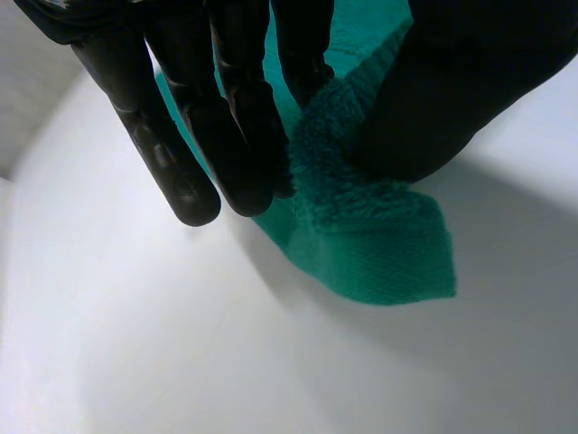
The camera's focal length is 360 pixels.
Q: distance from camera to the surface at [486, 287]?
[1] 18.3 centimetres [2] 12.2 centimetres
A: 2
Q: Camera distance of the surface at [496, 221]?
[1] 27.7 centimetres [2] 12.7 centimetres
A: 2
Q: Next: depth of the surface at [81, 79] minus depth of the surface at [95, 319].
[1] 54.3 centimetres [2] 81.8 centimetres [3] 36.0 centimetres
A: 3
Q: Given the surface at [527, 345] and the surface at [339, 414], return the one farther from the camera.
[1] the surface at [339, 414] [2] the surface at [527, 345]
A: 1
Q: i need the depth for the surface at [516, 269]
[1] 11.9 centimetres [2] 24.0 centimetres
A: 1
